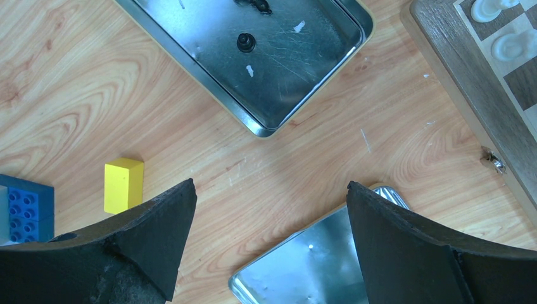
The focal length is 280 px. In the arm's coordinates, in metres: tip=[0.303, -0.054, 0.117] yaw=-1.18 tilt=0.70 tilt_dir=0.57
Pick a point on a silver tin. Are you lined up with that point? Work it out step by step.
Silver tin: at (209, 63)
Spot straight below the gripper: (288, 149)
Gap right in the picture ≈ -0.069 m
Gap up in the picture ≈ 0.076 m
Picture right, in the arm's axes = (cos(yaw), sin(yaw)) = (cos(-1.18), sin(-1.18)) = (0.381, -0.925)
Picture up, in the arm's axes = (-sin(yaw), cos(yaw)) = (0.925, 0.381)
Move = gap right × picture right + gap up × picture up = -0.069 × (0.381, -0.925) + 0.076 × (0.925, 0.381) = (0.044, 0.093) m
Goal = tip + move = (0.303, -0.054) + (0.044, 0.093) = (0.347, 0.039) m
Distance to move = √(0.044² + 0.093²) = 0.103 m
Lined up (within 0.02 m)? 0.103 ≥ 0.02, so no
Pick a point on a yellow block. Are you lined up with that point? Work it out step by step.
Yellow block: at (123, 183)
Spot straight below the gripper: (288, 149)
Gap right in the picture ≈ -0.151 m
Gap up in the picture ≈ -0.033 m
Picture right, in the arm's axes = (cos(yaw), sin(yaw)) = (cos(-1.18), sin(-1.18)) = (0.381, -0.925)
Picture up, in the arm's axes = (-sin(yaw), cos(yaw)) = (0.925, 0.381)
Move = gap right × picture right + gap up × picture up = -0.151 × (0.381, -0.925) + (-0.033) × (0.925, 0.381) = (-0.088, 0.127) m
Goal = tip + move = (0.303, -0.054) + (-0.088, 0.127) = (0.215, 0.073) m
Distance to move = √((-0.088)² + 0.127²) = 0.155 m
Lined up (within 0.02 m)? 0.155 ≥ 0.02, so no
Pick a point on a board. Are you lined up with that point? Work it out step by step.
Board: at (469, 83)
Spot straight below the gripper: (288, 149)
Gap right in the picture ≈ 0.135 m
Gap up in the picture ≈ 0.060 m
Picture right, in the arm's axes = (cos(yaw), sin(yaw)) = (cos(-1.18), sin(-1.18)) = (0.381, -0.925)
Picture up, in the arm's axes = (-sin(yaw), cos(yaw)) = (0.925, 0.381)
Move = gap right × picture right + gap up × picture up = 0.135 × (0.381, -0.925) + 0.060 × (0.925, 0.381) = (0.107, -0.102) m
Goal = tip + move = (0.303, -0.054) + (0.107, -0.102) = (0.410, -0.156) m
Distance to move = √(0.107² + (-0.102)²) = 0.148 m
Lined up (within 0.02 m)? 0.148 ≥ 0.02, so no
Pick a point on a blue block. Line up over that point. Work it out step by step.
Blue block: at (25, 216)
Spot straight below the gripper: (288, 149)
Gap right in the picture ≈ -0.268 m
Gap up in the picture ≈ -0.076 m
Picture right, in the arm's axes = (cos(yaw), sin(yaw)) = (cos(-1.18), sin(-1.18)) = (0.381, -0.925)
Picture up, in the arm's axes = (-sin(yaw), cos(yaw)) = (0.925, 0.381)
Move = gap right × picture right + gap up × picture up = -0.268 × (0.381, -0.925) + (-0.076) × (0.925, 0.381) = (-0.172, 0.219) m
Goal = tip + move = (0.303, -0.054) + (-0.172, 0.219) = (0.131, 0.165) m
Distance to move = √((-0.172)² + 0.219²) = 0.278 m
Lined up to begin with (within 0.02 m)? 0.278 ≥ 0.02, so no
